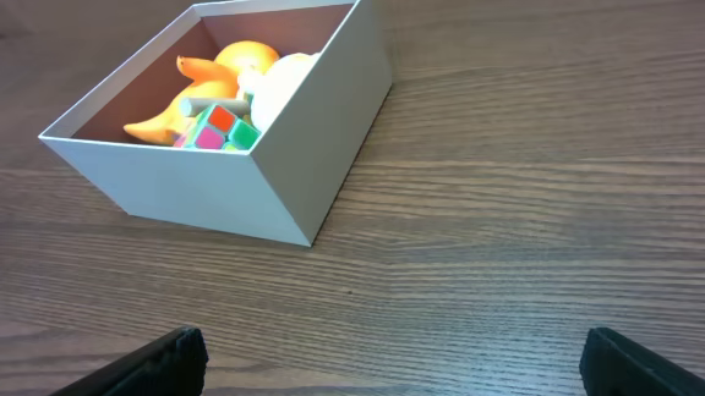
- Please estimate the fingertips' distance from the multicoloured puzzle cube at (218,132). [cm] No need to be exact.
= 23
